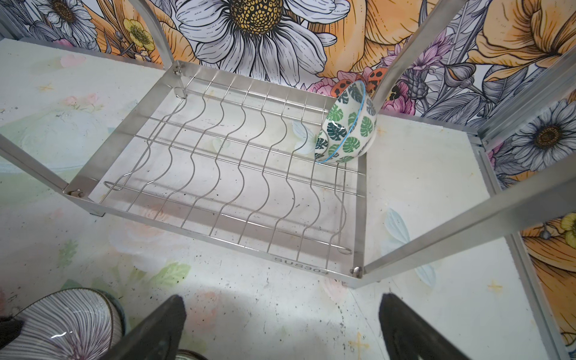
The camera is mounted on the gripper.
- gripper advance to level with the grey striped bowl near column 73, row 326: 6.1 cm
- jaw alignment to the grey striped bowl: 20.5 cm to the left; 11.3 cm down
